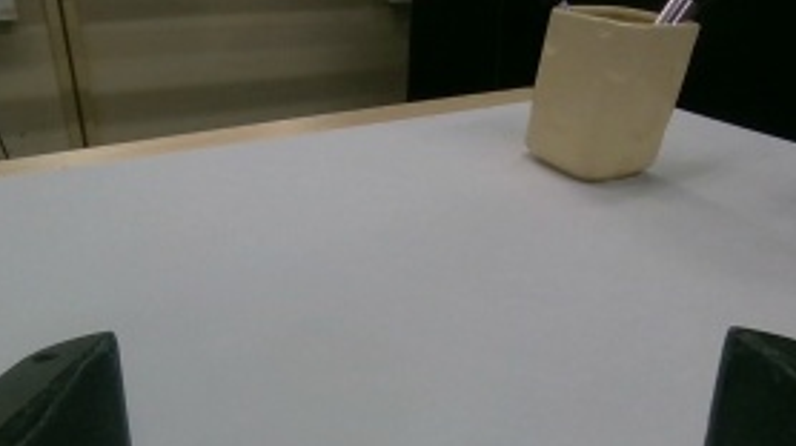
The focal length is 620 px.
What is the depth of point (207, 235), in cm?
34.8
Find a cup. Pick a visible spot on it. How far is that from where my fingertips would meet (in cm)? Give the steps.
Where the fingertips would meet: at (408, 356), depth ≈ 11.4 cm
Cup: at (611, 90), depth ≈ 41.6 cm
Ahead = object depth − fingertip depth = 41.6 − 11.4 = 30.2 cm
Right of the fingertips ≈ 16.2 cm
Down from the fingertips ≈ -15.9 cm
Straight-line distance = √(ahead² + right² + down²) = √(30.2² + 16.2² + (-15.9)²) = 37.8 cm
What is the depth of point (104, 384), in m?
0.08
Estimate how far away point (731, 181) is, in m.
0.48
